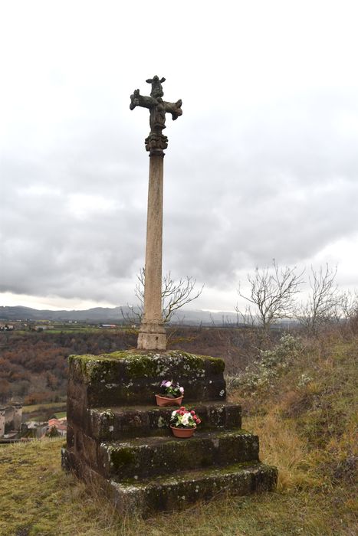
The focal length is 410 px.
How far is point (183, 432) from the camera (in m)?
5.195
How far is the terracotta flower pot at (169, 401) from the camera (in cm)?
556.2
